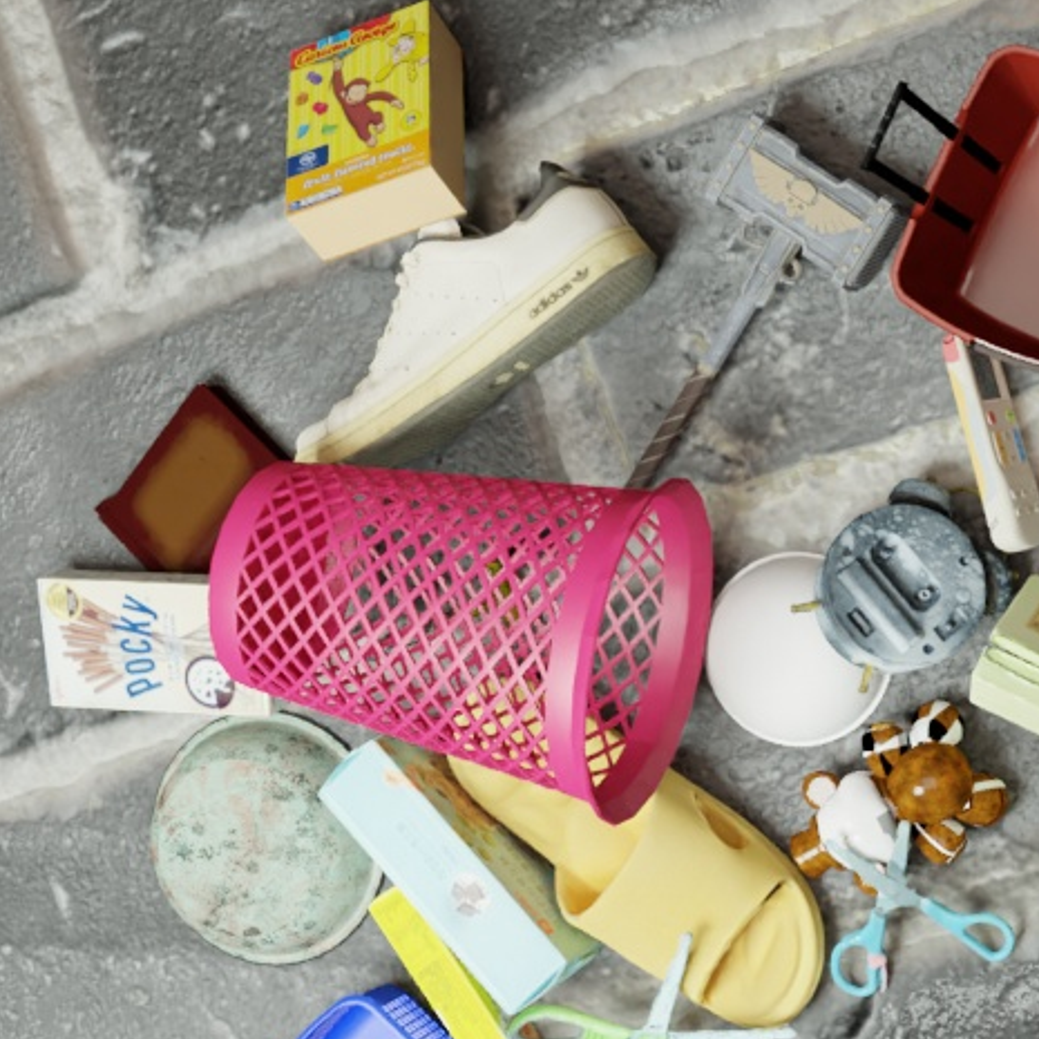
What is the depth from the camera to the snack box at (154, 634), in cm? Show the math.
Opposite edges: (48, 689), (272, 700)
Actual size across the view ~ 13.5 cm
Apparent size = sqrt((272 - 48)**2 + (700 - 689)**2) = 224 px
Focal length ~ 2050 px
Depth = focal length * actual size / apparent size = 2050 * 13.5 / 224 = 123.5 cm
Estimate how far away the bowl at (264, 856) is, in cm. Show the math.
Opposite edges: (266, 715), (264, 965)
Actual size across the view ~ 15.0 cm
Apparent size = sqrt((266 - 264)**2 + (965 - 715)**2) = 250 px
Depth = focal length * actual size / apparent size = 2050 * 15.0 / 250 = 123.0 cm
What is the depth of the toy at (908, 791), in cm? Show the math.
Opposite edges: (798, 864), (969, 756)
Actual size across the view ~ 11.1 cm
Apparent size = sqrt((969 - 798)**2 + (864 - 756)**2) = 202 px
Depth = focal length * actual size / apparent size = 2050 * 11.1 / 202 = 112.6 cm
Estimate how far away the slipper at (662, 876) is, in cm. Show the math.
Opposite edges: (453, 757), (811, 994)
Actual size across the view ~ 24.2 cm
Apparent size = sqrt((811 - 453)**2 + (994 - 757)**2) = 429 px
Depth = focal length * actual size / apparent size = 2050 * 24.2 / 429 = 115.6 cm
